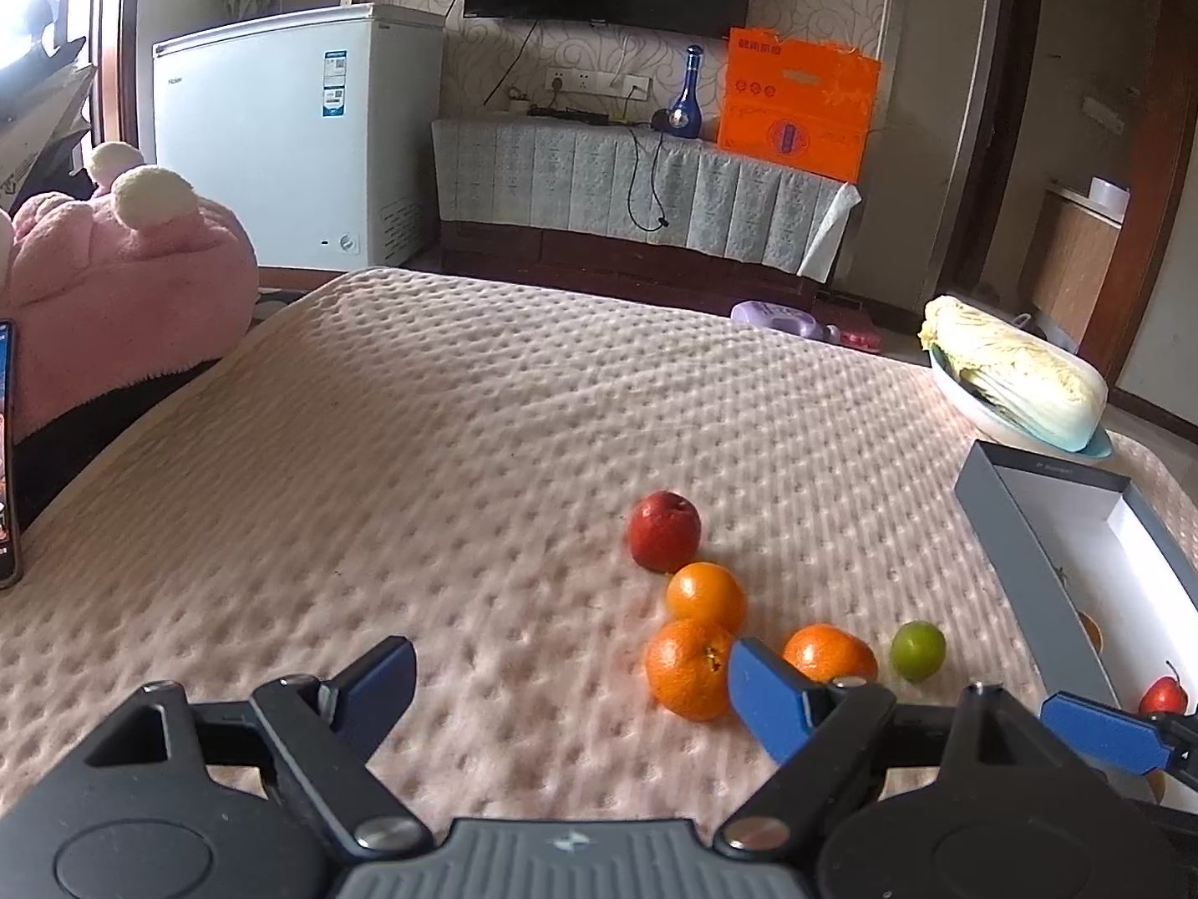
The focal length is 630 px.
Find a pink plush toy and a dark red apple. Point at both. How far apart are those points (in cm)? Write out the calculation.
Pink plush toy: pixel (117, 288), depth: about 29.3 cm
Dark red apple: pixel (666, 530), depth: about 27.4 cm
Gap in the image plane: about 35.5 cm
Depth gap = 29.3 - 27.4 = 1.9 cm
Distance = sqrt(gap in the image plane^2 + depth gap^2) = sqrt(35.5^2 + 1.9^2) = 35.6 cm
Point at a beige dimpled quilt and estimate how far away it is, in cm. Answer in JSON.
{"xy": [451, 447], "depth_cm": 34.8}
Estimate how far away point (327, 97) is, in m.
1.33
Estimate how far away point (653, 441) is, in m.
0.37
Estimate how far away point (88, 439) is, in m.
0.29
